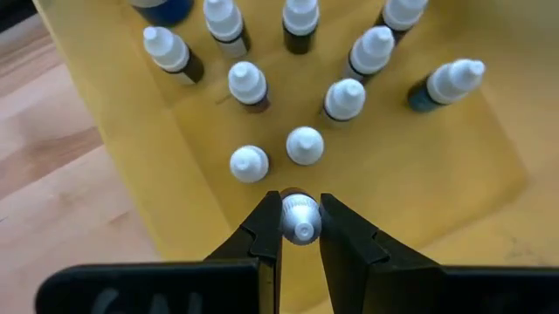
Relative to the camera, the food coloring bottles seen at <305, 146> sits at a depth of 12.8 centimeters.
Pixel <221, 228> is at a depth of 16.4 centimeters.
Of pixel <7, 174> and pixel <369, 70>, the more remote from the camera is pixel <7, 174>.
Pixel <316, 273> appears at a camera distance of 16.2 centimeters.
